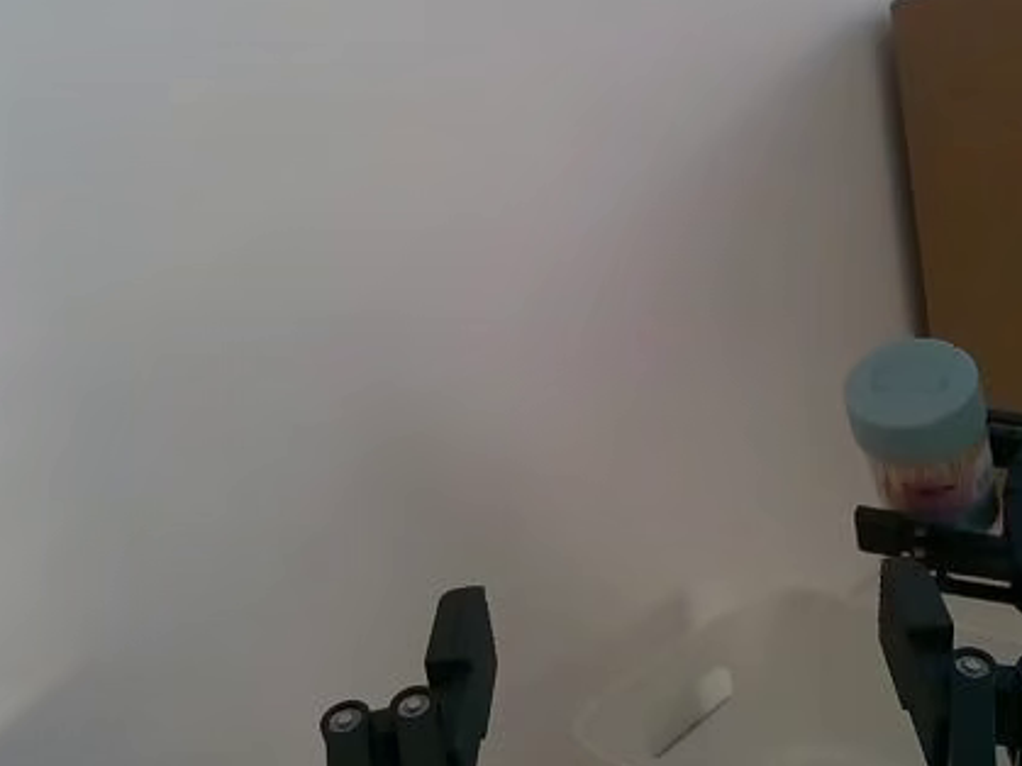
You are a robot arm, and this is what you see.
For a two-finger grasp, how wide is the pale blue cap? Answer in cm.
About 4.9 cm.
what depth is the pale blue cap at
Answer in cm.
About 36.2 cm.
